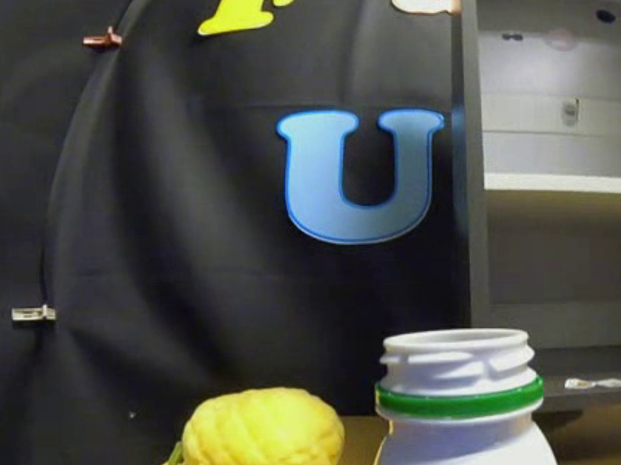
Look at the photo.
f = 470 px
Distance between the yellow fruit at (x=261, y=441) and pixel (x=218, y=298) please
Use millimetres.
approx. 479 millimeters
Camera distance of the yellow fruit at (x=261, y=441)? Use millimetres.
approx. 407 millimeters
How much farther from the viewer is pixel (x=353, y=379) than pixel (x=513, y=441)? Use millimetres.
approx. 698 millimeters
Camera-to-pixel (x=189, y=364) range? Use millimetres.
approx. 867 millimeters
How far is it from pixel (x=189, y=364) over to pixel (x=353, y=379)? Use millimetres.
approx. 334 millimeters
